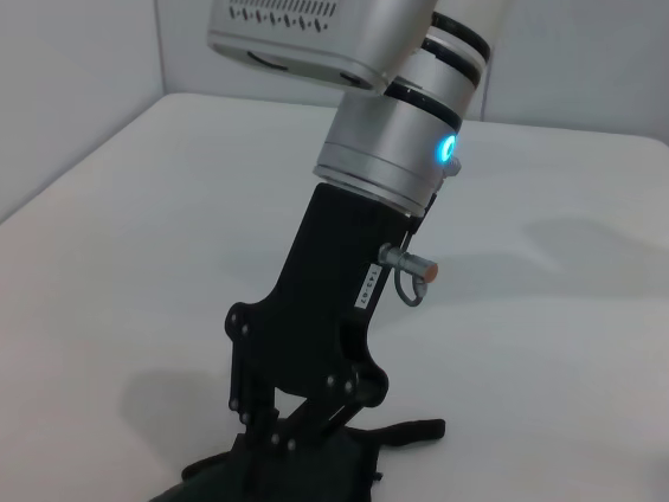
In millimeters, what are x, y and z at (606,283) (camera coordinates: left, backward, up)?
(-218, -582, -26)

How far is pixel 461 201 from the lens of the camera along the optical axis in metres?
0.69

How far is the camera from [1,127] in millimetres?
608

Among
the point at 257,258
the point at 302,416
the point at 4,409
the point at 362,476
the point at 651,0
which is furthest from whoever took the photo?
the point at 651,0

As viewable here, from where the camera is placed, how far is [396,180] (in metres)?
0.31

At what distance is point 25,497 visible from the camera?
378 millimetres

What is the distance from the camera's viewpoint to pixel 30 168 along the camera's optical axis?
2.140 ft

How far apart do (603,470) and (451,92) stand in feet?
0.78

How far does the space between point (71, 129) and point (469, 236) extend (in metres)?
0.40

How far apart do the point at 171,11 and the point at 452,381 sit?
1.978 ft

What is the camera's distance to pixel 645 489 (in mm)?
402

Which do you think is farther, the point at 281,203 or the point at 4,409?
the point at 281,203

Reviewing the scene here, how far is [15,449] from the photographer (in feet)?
1.33

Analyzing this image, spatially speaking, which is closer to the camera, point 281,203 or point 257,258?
point 257,258

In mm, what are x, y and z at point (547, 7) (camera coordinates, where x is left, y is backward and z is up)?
(-232, -794, 266)

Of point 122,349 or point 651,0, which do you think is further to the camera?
point 651,0

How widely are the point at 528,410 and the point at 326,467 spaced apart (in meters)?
0.16

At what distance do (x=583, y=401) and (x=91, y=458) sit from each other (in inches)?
11.72

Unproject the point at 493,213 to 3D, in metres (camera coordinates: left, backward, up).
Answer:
(-0.148, -0.676, 0.035)

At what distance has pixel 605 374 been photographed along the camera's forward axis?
484mm

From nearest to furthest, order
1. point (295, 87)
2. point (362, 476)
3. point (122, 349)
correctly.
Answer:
point (362, 476) → point (122, 349) → point (295, 87)

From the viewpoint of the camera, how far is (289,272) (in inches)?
12.83

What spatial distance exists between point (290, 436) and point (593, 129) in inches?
26.24
